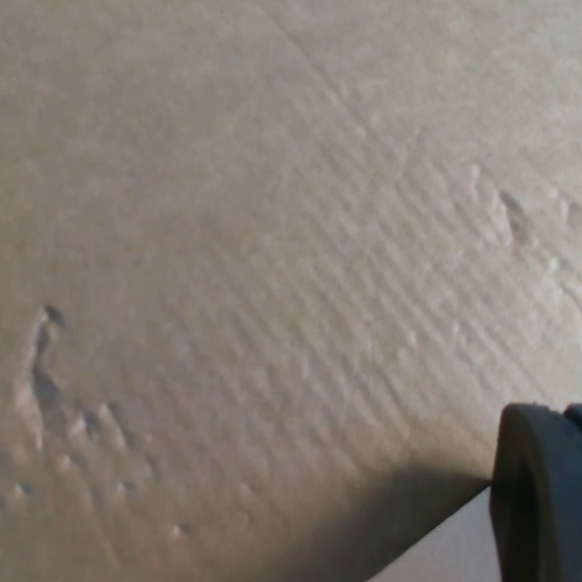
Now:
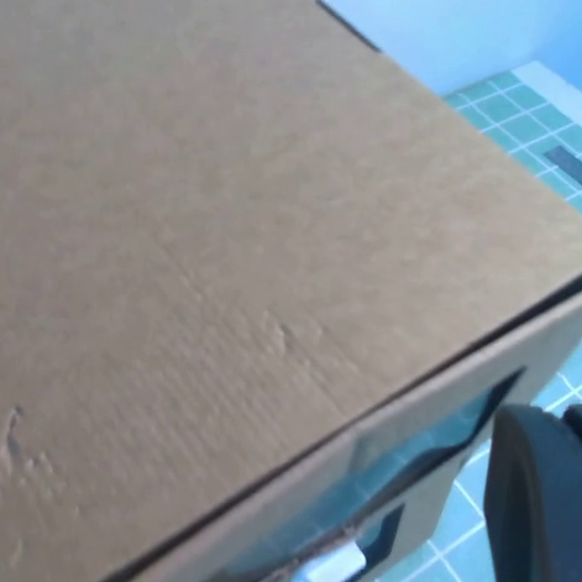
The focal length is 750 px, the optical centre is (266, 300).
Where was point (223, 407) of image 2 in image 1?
[423, 333]
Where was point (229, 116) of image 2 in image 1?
out of view
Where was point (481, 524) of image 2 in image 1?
hidden
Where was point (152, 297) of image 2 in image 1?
[282, 123]
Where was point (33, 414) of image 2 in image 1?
[82, 326]
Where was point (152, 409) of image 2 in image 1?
[301, 330]
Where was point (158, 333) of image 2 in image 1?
[299, 189]
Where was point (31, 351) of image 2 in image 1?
[71, 203]
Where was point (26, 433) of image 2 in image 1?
[70, 362]
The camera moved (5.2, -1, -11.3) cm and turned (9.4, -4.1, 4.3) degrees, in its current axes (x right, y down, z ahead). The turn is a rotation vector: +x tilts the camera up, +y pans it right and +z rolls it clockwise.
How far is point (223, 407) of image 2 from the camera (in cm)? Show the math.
Same point in image 1: (423, 333)
Lens distortion: small
Without the rotation = (423, 333) rotated by (-9.4, 4.1, -4.3) degrees = (491, 445)
Parallax in x = 491 - 223 = 268 px
Pixels from centre = 491 - 266 = 225 px
Depth = (focal length · move right - pixels from centre · move ahead) / parallax = (750 · 5.2 - 225 · (-11.3)) / 268 = (3900 - (-2542.5)) / 268 = 6442.5 / 268 = 24.0 cm
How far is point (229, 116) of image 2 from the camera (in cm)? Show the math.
Same point in image 1: out of view, so can't triangulate
Estimated depth ≈ 33.1 cm
